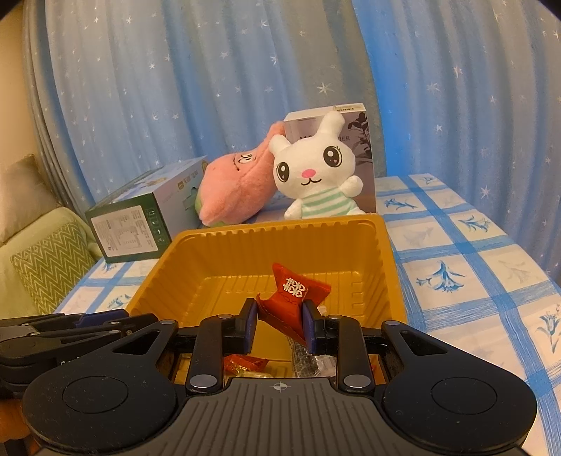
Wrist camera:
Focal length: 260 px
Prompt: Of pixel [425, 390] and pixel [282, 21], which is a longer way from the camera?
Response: Pixel [282, 21].

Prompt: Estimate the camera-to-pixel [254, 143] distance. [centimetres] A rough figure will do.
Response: 69 centimeters.

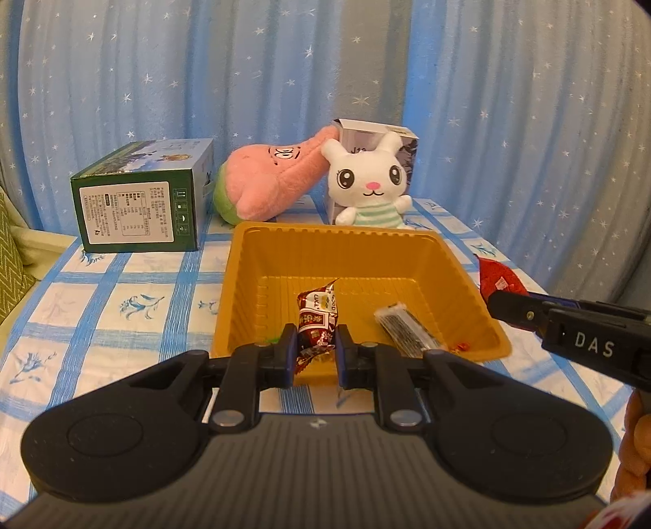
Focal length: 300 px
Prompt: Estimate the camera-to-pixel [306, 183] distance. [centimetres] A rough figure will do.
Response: 51 centimeters.

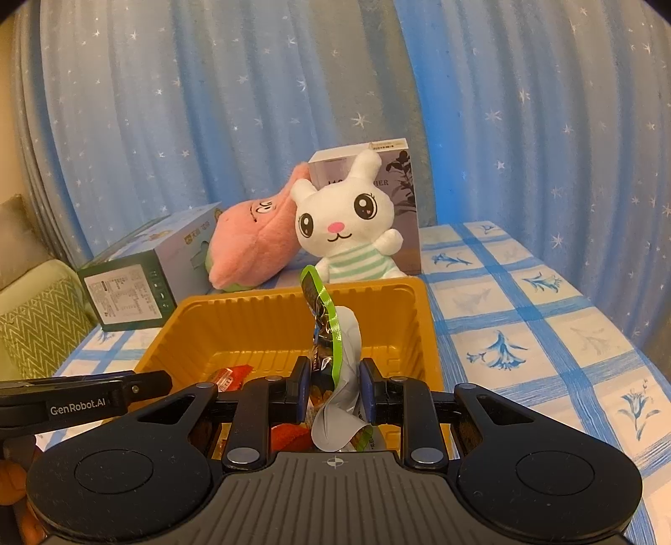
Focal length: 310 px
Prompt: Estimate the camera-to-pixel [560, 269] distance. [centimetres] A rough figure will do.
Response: 57 centimeters.

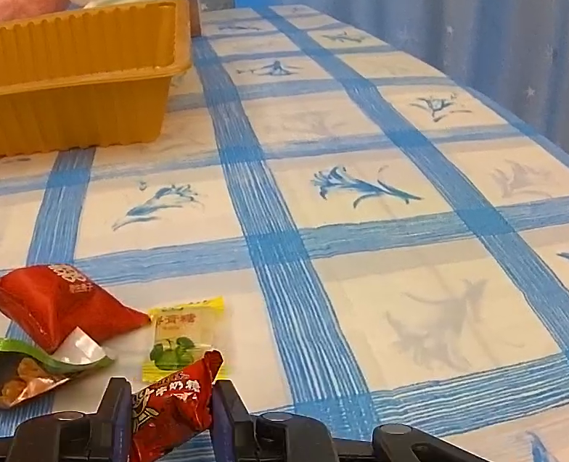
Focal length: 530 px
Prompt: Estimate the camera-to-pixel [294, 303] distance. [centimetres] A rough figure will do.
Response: 24 centimeters.

